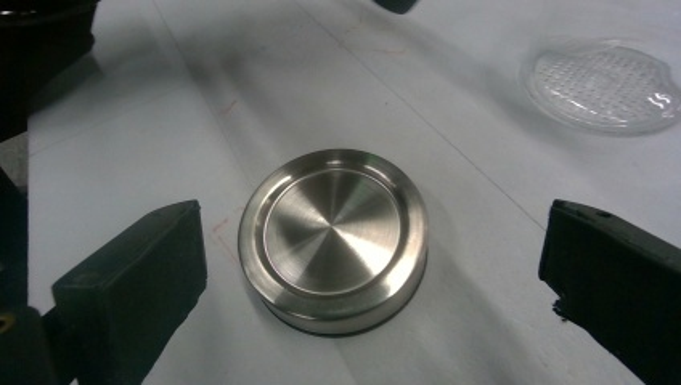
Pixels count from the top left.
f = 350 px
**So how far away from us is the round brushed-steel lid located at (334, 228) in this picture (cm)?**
approx. 13.0 centimetres

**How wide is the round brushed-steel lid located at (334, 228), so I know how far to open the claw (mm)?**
approx. 68 millimetres

